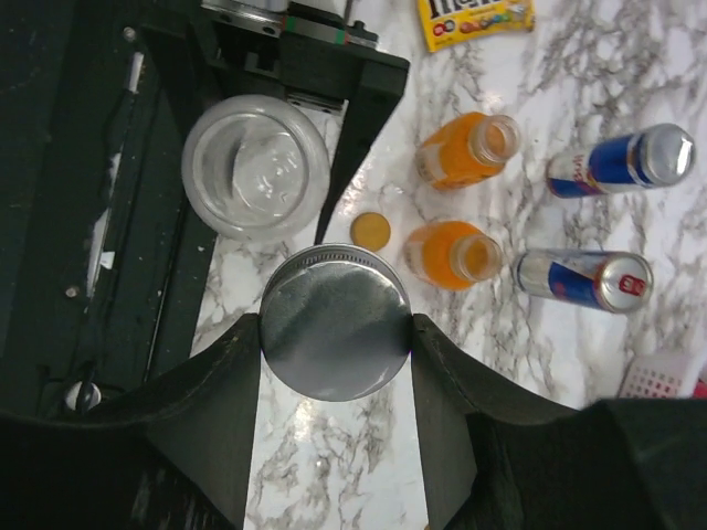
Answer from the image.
Measured from the camera, point (199, 324) is 16.5in away.
Measured from the camera, point (101, 66) is 15.2in away.
Relative to the camera, point (316, 276) sits at a depth of 5.6in.
In camera coordinates, point (628, 387) has a depth of 19.7in.
